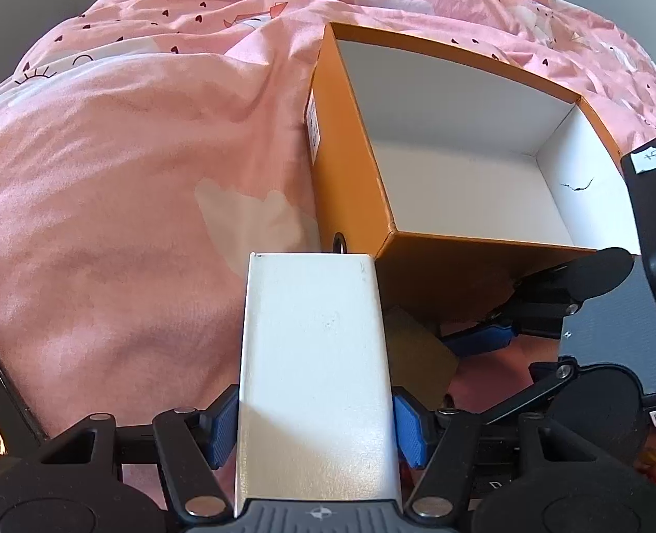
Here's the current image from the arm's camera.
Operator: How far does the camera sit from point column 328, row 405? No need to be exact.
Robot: About 13 cm
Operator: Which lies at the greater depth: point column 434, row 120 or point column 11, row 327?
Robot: Point column 434, row 120
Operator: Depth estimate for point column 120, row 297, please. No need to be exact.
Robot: About 15 cm
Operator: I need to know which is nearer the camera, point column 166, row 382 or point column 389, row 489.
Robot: Point column 389, row 489
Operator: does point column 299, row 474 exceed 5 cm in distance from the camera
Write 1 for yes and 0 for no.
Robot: 1
